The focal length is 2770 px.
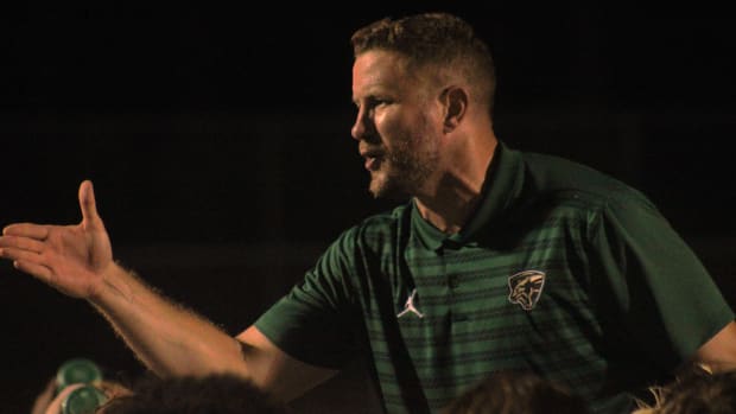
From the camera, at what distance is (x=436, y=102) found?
22.6ft

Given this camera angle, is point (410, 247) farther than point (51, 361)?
No

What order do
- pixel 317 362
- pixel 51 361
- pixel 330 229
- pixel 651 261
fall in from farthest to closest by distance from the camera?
1. pixel 330 229
2. pixel 51 361
3. pixel 317 362
4. pixel 651 261

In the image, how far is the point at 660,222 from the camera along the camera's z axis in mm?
6258

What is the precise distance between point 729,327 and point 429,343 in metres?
0.81

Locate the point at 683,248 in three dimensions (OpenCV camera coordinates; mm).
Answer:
(710, 94, 6242)

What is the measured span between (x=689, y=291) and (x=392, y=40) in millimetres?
1097

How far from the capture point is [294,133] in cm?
2298

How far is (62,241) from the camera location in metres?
6.25

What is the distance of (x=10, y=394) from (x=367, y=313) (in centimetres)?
849

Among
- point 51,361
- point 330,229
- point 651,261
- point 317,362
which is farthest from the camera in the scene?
point 330,229

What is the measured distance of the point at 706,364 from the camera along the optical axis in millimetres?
6148

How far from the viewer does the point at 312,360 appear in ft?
24.0

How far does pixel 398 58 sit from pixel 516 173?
1.34ft

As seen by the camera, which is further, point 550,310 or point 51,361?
point 51,361

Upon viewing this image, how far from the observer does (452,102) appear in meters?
6.91

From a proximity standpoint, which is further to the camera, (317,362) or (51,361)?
(51,361)

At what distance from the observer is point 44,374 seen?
17.0 metres

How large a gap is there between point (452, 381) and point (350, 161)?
648 inches

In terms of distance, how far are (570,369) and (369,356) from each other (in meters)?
0.85

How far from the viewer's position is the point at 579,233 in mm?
6340

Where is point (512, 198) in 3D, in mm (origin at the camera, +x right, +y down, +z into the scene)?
(349, -20, 6703)

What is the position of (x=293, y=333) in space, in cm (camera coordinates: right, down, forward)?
(-19, 33, 724)
